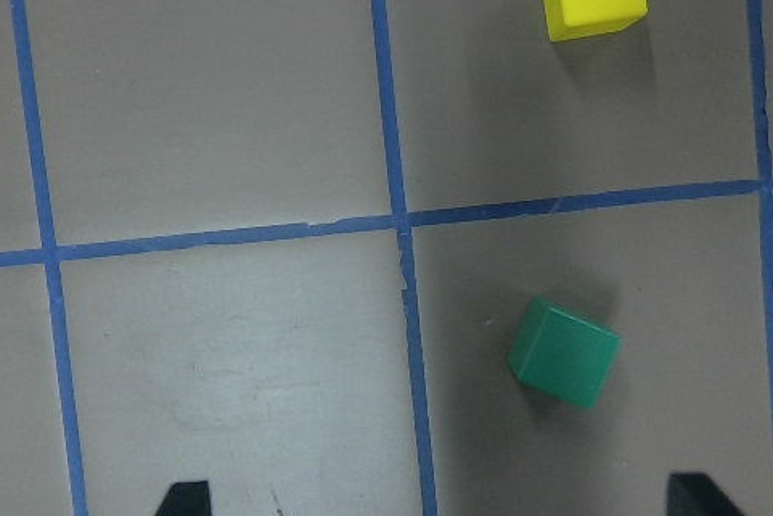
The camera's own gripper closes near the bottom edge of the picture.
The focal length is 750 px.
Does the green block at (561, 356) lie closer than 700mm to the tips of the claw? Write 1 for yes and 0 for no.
1
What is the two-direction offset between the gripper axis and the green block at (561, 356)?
99mm to the right, 56mm down
